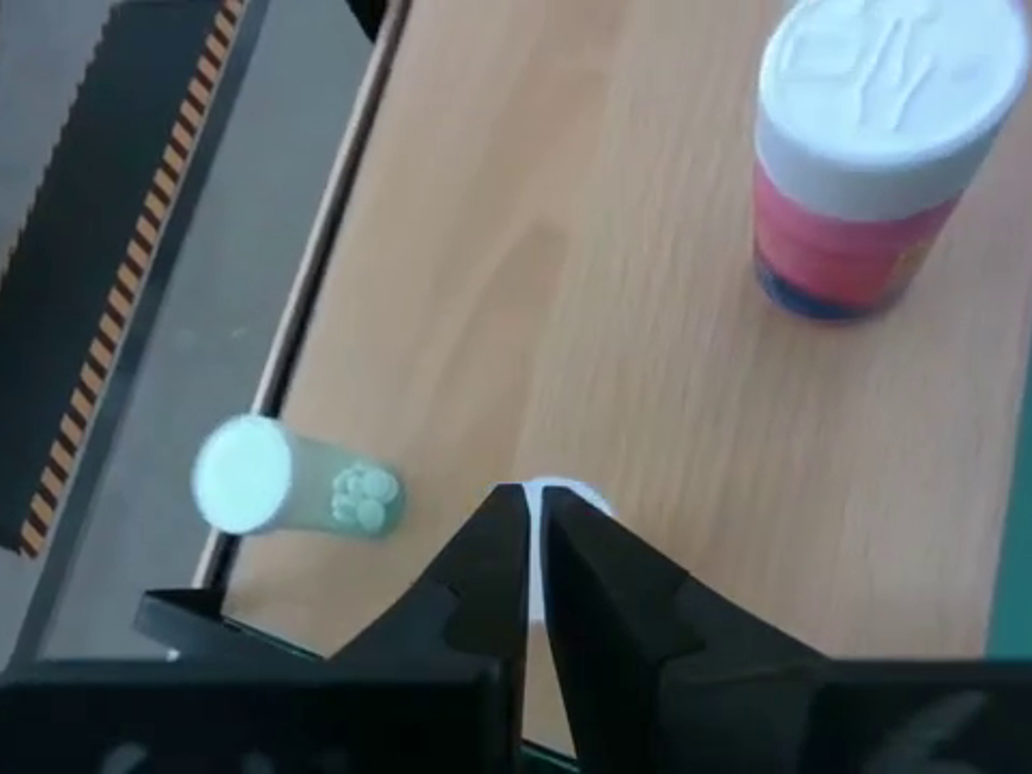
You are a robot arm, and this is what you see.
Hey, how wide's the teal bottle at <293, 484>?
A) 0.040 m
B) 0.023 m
B)

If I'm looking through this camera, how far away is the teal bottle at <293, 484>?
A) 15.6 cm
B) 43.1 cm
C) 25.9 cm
A)

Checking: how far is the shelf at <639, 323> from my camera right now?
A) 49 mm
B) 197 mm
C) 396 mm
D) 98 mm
B)

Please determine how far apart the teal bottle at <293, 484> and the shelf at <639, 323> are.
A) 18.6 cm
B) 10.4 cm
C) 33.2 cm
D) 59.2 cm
B)

